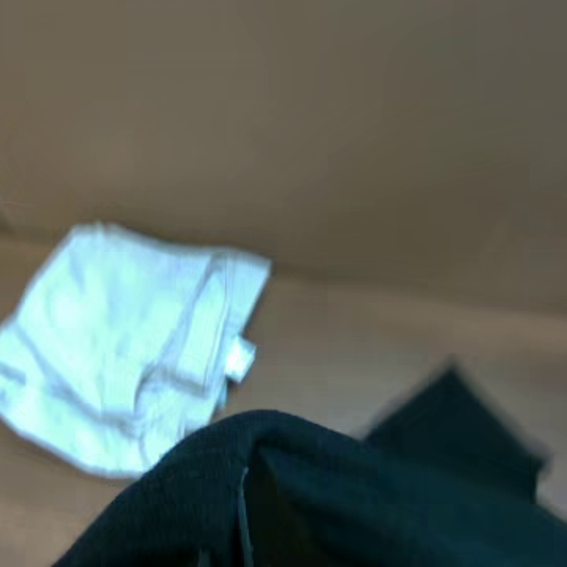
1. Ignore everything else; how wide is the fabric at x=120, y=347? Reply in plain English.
Side to side, the width of the fabric at x=120, y=347 is about 0.284 metres.
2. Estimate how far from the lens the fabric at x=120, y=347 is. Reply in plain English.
The distance from the camera to the fabric at x=120, y=347 is 0.563 metres.
